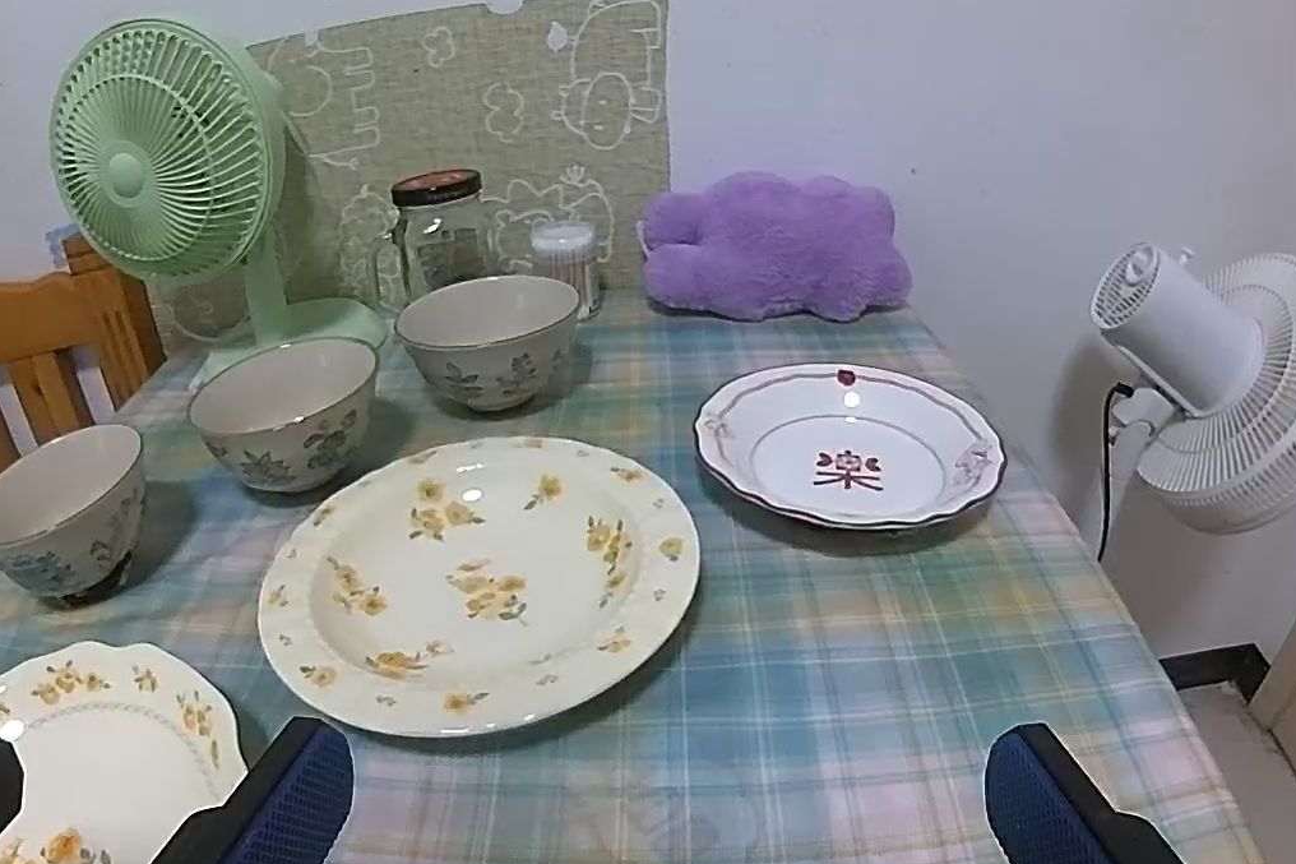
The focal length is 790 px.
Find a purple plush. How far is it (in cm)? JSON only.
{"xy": [759, 244], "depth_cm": 61.1}
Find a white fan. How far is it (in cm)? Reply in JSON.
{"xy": [1248, 354], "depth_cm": 54.7}
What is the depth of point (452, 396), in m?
0.496
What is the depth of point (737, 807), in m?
0.275
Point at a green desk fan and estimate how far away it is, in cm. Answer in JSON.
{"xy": [163, 129], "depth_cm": 39.8}
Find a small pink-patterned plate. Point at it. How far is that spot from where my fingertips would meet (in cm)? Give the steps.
Where the fingertips would meet: pixel (671, 722), depth ≈ 12.9 cm
Small pink-patterned plate: pixel (845, 446), depth ≈ 46.5 cm
Forward = object depth - fingertip depth = 46.5 - 12.9 = 33.6 cm
Right of the fingertips ≈ 10.8 cm
Down from the fingertips ≈ -7.2 cm
Straight-line distance = √(forward² + right² + down²) = √(33.6² + 10.8² + (-7.2)²) = 36.0 cm
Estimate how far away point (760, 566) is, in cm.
38.5
